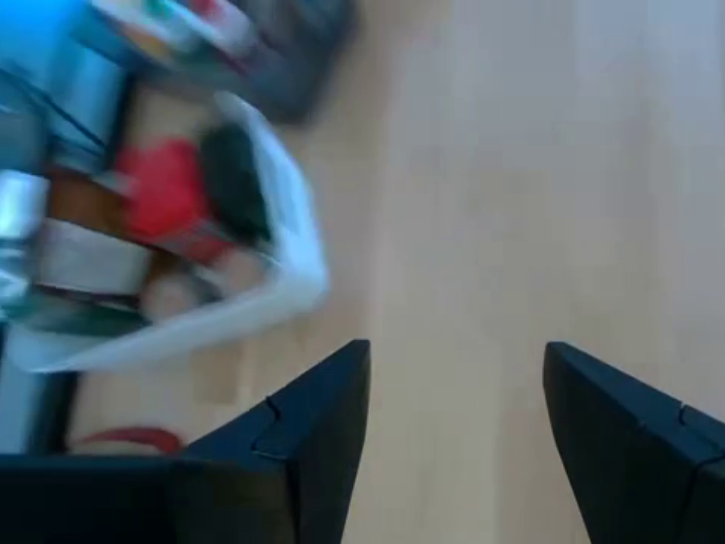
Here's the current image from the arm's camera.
Do you think the point at (17,275) or the point at (138,58) is closer to the camera? the point at (17,275)
Do you think the point at (330,411) or the point at (118,485) is closer to the camera? the point at (118,485)
Do you think the point at (314,70) or the point at (417,393) is closer to the camera? the point at (417,393)
